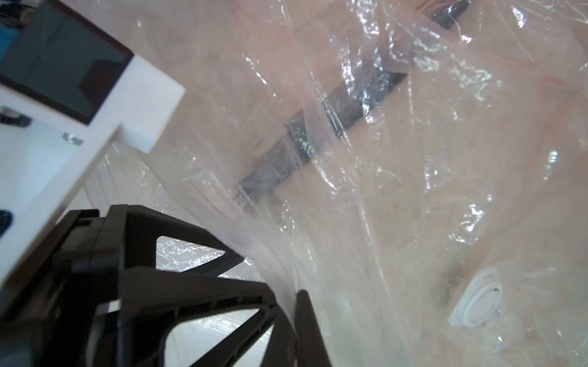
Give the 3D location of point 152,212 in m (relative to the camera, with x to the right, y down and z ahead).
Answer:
(-0.073, 0.014, 0.114)

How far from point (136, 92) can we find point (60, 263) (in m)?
0.06

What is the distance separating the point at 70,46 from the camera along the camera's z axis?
0.230ft

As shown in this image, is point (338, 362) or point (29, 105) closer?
point (29, 105)

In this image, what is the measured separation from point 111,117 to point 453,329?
1.012 ft

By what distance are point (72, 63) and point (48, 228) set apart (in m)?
0.05

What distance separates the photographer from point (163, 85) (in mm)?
85

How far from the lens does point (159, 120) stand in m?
0.08

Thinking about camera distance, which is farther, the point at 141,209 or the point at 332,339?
the point at 332,339

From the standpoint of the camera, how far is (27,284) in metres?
0.06

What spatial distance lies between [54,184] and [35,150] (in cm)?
1.3

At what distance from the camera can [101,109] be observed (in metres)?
0.08

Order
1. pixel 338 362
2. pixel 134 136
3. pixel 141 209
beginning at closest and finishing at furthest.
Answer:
1. pixel 134 136
2. pixel 141 209
3. pixel 338 362

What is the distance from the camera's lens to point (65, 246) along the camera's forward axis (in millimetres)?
70

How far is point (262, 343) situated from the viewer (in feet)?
0.79

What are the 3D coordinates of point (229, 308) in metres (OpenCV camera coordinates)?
(-0.026, 0.047, 0.089)

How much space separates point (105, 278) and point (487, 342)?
30.8cm

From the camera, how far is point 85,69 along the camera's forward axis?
73 millimetres

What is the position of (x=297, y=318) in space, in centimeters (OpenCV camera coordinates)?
(0.1, 4.4, 7.8)

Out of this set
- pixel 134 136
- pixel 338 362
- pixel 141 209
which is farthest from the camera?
pixel 338 362

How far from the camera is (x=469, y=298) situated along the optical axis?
0.21 m

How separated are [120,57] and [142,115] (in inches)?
0.77

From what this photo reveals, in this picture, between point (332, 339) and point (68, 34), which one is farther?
point (332, 339)
